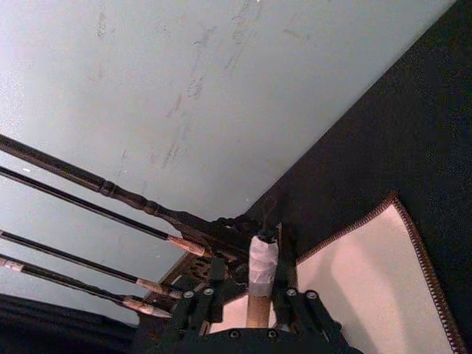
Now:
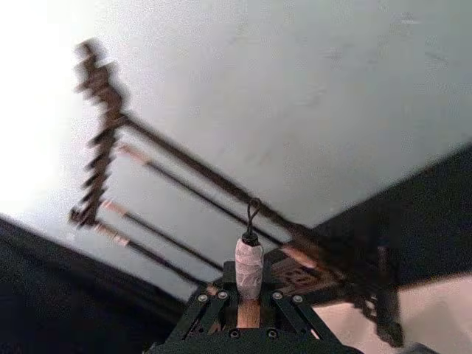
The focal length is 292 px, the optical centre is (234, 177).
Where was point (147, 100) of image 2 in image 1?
[31, 110]
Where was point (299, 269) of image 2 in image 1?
[198, 261]
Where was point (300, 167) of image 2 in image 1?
[204, 160]
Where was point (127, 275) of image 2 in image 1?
[68, 308]
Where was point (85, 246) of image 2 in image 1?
[11, 285]
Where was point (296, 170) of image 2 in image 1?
[202, 165]
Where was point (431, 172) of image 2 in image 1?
[318, 147]
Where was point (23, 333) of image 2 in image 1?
out of view
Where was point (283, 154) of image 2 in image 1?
[184, 150]
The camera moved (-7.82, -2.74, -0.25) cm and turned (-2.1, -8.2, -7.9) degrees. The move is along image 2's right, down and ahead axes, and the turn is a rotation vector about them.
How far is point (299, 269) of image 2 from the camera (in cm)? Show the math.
Match in image 1: (198, 261)
Lens distortion: small
With the camera's turn undone = (198, 261) rotated by (2.1, 8.2, 7.9) degrees = (230, 246)
Shift in x = 230 - 299 = -69 px
Pixels from centre = 230 - 234 = -4 px
Depth = (focal length · move right - pixels from centre · move ahead) / shift = (292 · (-7.82) - (-4) · (-0.25)) / (-69) = (-2283.44 - 1) / (-69) = -2284.44 / (-69) = 33.1 cm
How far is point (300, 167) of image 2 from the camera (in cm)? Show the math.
Match in image 1: (204, 160)
Lens distortion: small
With the camera's turn undone = (204, 160) rotated by (2.1, 8.2, 7.9) degrees = (249, 148)
Shift in x = 249 - 300 = -51 px
Pixels from centre = 249 - 234 = 15 px
Depth = (focal length · move right - pixels from centre · move ahead) / shift = (292 · (-7.82) - 15 · (-0.25)) / (-51) = (-2283.44 - (-3.75)) / (-51) = -2279.69 / (-51) = 44.7 cm
